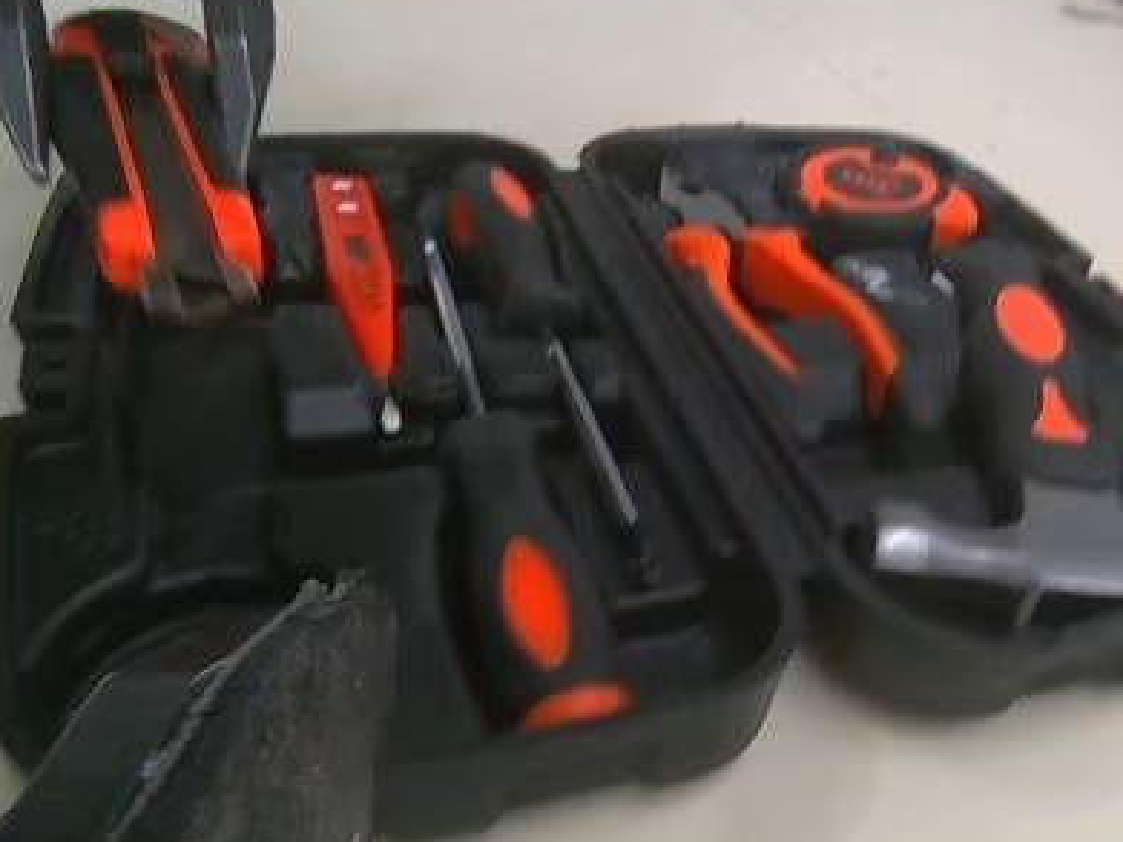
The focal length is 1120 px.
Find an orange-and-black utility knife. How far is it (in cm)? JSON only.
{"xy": [139, 136], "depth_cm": 23.8}
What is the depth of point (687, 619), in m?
0.236
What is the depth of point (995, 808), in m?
0.218
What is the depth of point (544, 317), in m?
0.295
